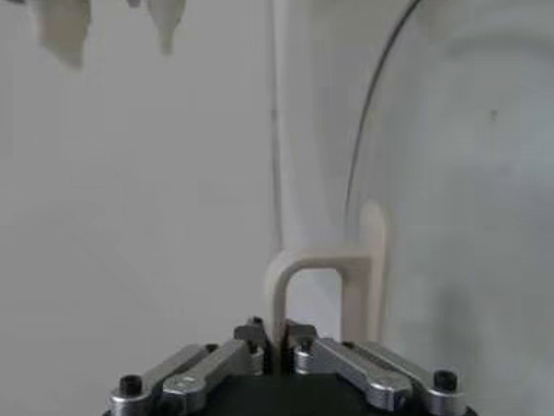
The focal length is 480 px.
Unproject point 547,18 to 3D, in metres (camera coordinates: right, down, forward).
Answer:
(0.094, -0.066, 0.170)

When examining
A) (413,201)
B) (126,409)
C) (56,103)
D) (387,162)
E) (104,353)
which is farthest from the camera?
(104,353)

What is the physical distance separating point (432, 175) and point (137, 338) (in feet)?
1.56

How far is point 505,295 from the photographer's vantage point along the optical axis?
0.657 ft

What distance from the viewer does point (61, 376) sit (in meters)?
0.59

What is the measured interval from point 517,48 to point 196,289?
0.49 m

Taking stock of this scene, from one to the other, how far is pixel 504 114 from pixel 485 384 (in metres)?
0.12

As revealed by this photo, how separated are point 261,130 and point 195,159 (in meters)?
0.09

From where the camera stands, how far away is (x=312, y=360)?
203 millimetres

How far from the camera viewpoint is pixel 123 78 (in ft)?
1.81

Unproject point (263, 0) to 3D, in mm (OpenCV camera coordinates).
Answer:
(-17, -247, 570)

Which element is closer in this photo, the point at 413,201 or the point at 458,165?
the point at 458,165

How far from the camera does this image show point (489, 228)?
0.682ft

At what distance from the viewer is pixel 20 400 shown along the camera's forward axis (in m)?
0.58

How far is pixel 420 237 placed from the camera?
266 millimetres

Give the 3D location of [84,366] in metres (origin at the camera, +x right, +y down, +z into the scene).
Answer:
(-0.250, 0.204, 0.594)

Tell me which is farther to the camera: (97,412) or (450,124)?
(97,412)

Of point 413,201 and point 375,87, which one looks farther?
point 375,87

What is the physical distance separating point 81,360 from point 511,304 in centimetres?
54.9

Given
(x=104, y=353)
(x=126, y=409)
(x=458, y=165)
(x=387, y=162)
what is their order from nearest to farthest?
(x=126, y=409) → (x=458, y=165) → (x=387, y=162) → (x=104, y=353)

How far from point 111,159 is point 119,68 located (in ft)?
0.35

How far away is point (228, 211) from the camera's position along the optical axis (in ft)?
1.98

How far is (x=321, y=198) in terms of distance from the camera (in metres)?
0.44
